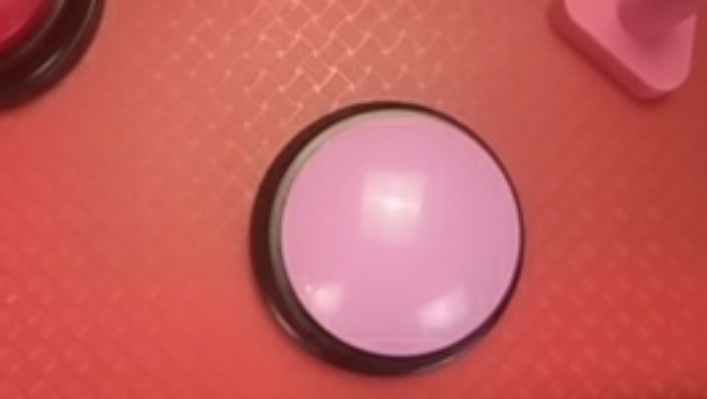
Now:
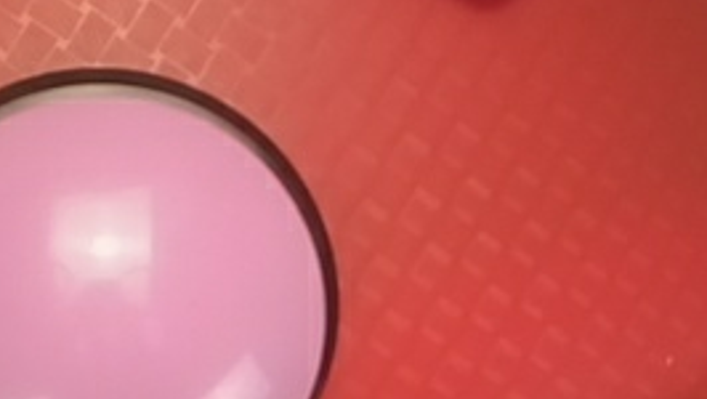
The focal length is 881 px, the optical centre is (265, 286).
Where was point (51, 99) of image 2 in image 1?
[379, 116]
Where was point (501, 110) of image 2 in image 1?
[643, 170]
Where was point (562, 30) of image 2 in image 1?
[692, 127]
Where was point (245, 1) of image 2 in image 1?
[497, 79]
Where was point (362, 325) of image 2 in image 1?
[532, 284]
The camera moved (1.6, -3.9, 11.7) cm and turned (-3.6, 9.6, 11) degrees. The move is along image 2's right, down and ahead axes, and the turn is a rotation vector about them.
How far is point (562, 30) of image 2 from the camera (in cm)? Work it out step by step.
Match in image 1: (692, 127)
Lens distortion: too large to triangulate
Depth by eye ≈ 18.3 cm
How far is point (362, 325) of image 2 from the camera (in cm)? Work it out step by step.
Match in image 1: (532, 284)
Lens distortion: small
Corrected for the turn = (532, 284) rotated by (3.6, -9.6, -11) degrees = (368, 194)
Disparity in y = 194 - 325 = -131 px
Pixels from centre = 194 - 286 = -92 px
Depth = (focal length * move down - pixels from centre * move ahead) / disparity = (881 * (-3.9) - (-92) * 11.7) / (-131) = (-3435.9 - (-1076.4)) / (-131) = -2359.5 / (-131) = 18.0 cm
